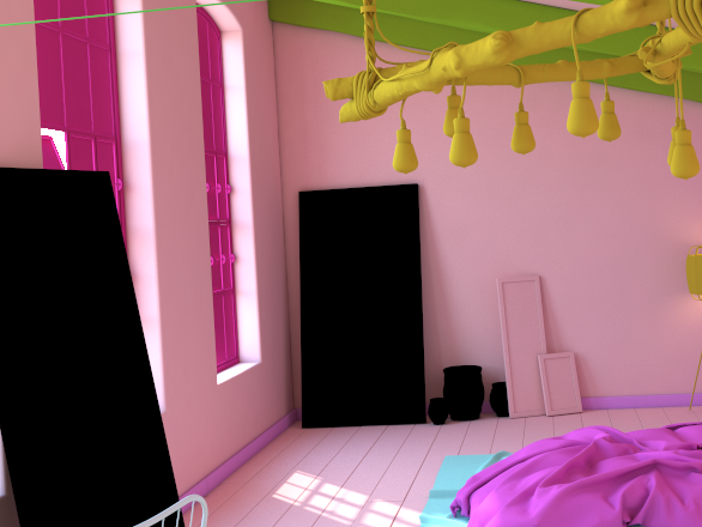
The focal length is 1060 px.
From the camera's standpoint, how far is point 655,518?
5.39 meters

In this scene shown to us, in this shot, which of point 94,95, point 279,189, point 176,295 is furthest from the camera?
point 279,189

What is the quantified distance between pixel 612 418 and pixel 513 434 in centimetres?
101

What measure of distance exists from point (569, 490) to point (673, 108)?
5.18 meters

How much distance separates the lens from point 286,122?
10.3 meters

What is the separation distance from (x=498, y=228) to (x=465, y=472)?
2.91 metres

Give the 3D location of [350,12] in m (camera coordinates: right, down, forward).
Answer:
(-0.01, -2.36, 9.95)

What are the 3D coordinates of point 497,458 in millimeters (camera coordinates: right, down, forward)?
(1117, 1479, 8079)

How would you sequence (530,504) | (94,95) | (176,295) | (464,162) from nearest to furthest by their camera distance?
(464,162) < (530,504) < (94,95) < (176,295)

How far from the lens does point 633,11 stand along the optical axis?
10.3 ft

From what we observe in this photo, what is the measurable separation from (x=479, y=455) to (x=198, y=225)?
2.78m

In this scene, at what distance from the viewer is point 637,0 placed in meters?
3.09

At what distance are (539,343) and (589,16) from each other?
22.2 feet

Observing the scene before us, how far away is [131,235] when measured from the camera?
23.1 feet

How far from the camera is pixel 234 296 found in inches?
367

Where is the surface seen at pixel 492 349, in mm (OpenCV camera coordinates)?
(1340, 807, 9987)

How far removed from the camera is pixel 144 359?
5709mm

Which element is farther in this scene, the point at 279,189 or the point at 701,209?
the point at 279,189

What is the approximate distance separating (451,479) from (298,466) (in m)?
1.35

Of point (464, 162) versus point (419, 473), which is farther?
point (419, 473)

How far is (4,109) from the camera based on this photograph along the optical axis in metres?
5.14

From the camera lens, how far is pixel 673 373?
31.8ft

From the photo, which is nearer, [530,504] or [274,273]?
[530,504]
